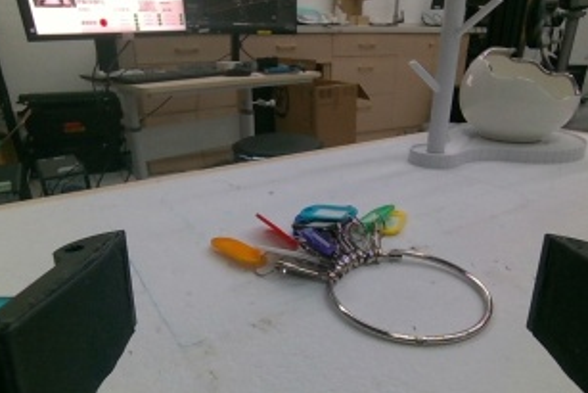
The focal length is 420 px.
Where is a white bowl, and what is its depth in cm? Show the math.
Position in the image: (518, 98)
Edge pixels: (463, 77), (565, 123)
Span in pixels = √((565 - 463)² + (123 - 77)²) = 112 px
True span ≈ 12.8 cm
Depth = focal length × true span / span in pixels = 420 × 12.8 / 112 = 48.0 cm
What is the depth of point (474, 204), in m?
0.364
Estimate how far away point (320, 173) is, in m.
0.451
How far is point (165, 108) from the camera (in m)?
2.032
